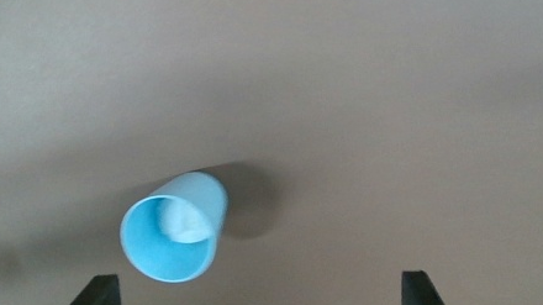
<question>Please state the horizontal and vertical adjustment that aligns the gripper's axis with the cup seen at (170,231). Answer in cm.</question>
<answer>9.6 cm to the left, 8.1 cm down</answer>
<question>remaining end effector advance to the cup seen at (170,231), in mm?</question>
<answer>About 247 mm</answer>
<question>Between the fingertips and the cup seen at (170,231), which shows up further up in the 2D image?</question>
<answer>The cup seen at (170,231)</answer>
